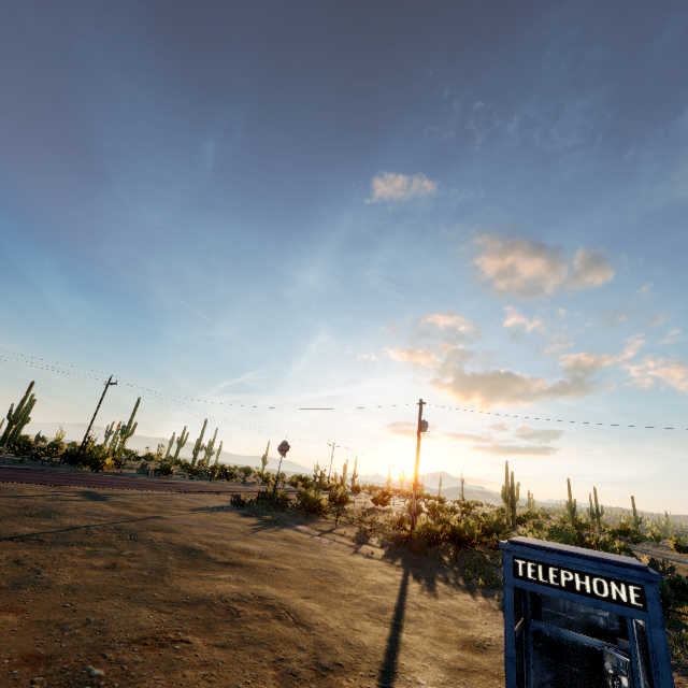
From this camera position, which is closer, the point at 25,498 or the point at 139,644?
the point at 139,644

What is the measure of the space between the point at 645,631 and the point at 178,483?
3533 cm

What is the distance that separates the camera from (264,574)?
397 inches

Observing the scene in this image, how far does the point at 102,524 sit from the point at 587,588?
600 inches

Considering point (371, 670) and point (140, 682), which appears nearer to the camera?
point (140, 682)

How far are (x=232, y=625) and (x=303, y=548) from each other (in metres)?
7.89

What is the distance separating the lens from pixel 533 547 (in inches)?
111

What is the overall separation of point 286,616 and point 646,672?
23.4 ft

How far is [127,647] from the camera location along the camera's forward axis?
5.48 m

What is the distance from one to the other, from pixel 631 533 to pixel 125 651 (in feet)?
292

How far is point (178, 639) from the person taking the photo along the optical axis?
596 cm

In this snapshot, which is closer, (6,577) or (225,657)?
(225,657)

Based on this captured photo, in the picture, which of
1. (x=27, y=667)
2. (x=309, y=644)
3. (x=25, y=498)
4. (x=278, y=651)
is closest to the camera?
(x=27, y=667)

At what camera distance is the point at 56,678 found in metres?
4.56

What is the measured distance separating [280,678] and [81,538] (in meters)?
8.94

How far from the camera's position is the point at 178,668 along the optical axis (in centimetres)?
518

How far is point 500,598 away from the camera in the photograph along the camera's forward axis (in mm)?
11773

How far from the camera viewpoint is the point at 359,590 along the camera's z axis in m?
10.1

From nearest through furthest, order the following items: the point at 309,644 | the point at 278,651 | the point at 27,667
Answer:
1. the point at 27,667
2. the point at 278,651
3. the point at 309,644

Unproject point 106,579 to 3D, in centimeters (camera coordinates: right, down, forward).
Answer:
(-549, 546, 796)

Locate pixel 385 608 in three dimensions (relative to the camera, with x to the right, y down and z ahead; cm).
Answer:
(108, 689, 895)

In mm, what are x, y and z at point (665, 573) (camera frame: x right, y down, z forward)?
(23472, 16732, 25078)

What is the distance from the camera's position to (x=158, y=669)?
16.7ft
